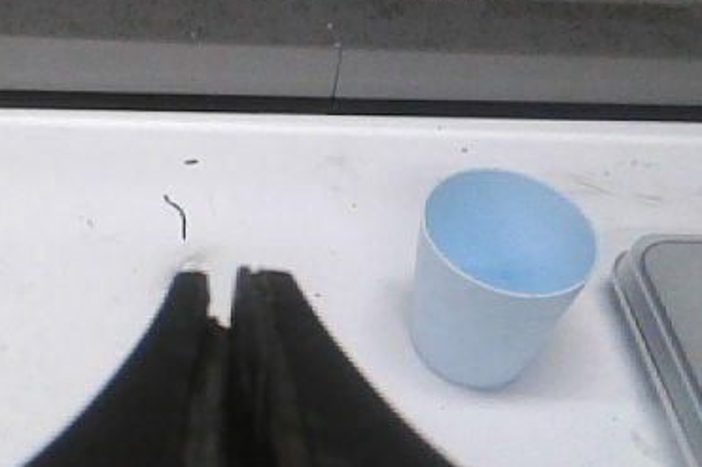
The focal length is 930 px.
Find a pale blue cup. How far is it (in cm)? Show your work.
Position in the image: (508, 250)
Edges: (477, 385), (522, 175)
Apparent size = sqrt((522 - 477)^2 + (385 - 175)^2) = 215 px
Physical size: about 10.0 cm
Depth = focal length * physical size / apparent size = 930 * 10.0 / 215 = 43.3 cm
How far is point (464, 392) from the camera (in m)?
0.438
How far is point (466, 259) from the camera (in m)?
0.463
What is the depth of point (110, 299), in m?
0.463
